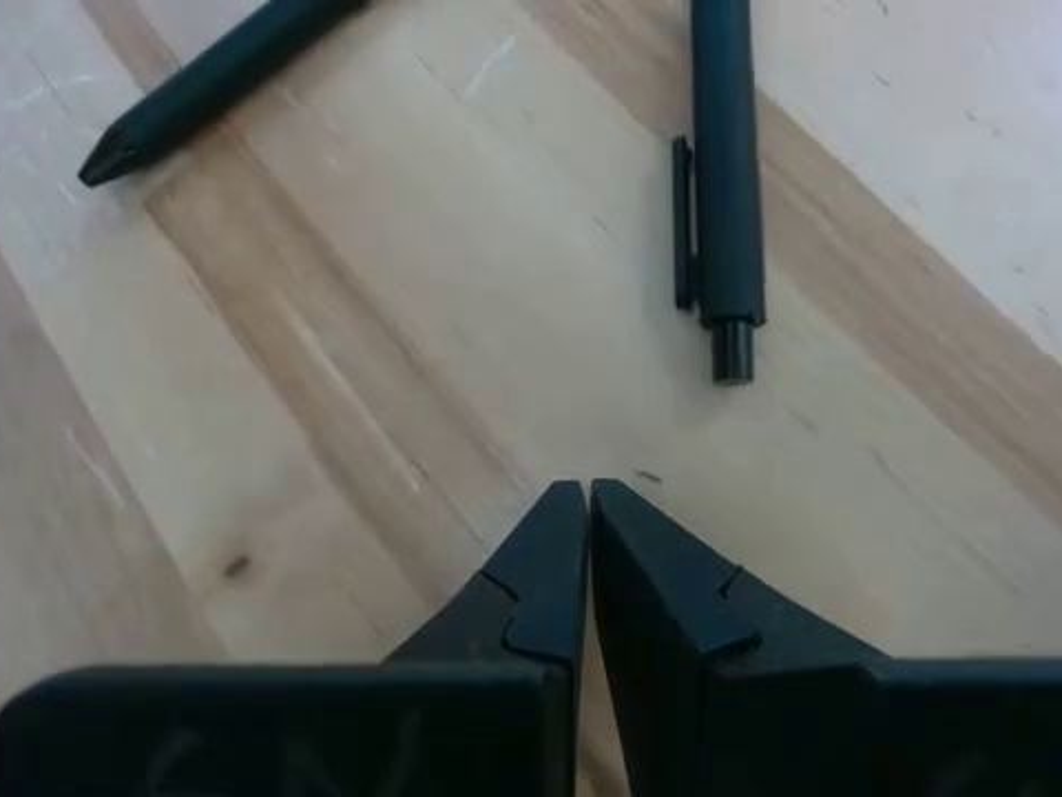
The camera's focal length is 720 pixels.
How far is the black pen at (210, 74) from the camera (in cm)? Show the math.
Actual span ≈ 1.1 cm
Endpoints: (197, 58), (231, 102)
Apparent span = √((231 − 197)² + (102 − 58)²) = 56 px
Depth = focal length × actual span / apparent span = 720 × 1.1 / 56 = 14.1 cm
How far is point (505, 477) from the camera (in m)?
0.12
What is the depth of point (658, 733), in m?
0.07
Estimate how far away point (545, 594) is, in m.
0.07
